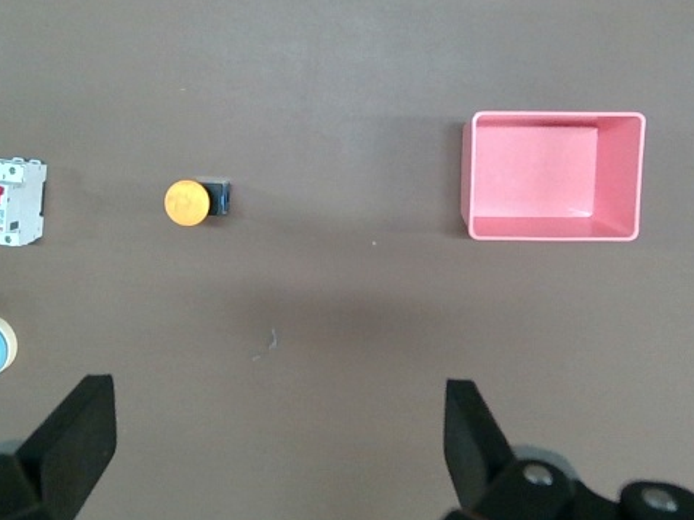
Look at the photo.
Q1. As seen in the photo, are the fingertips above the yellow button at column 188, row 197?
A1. No.

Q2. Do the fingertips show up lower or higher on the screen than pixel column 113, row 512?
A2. Higher.

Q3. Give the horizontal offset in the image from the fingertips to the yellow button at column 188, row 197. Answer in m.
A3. Left by 0.10 m.

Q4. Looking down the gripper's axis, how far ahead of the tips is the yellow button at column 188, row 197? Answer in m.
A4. 0.31 m.

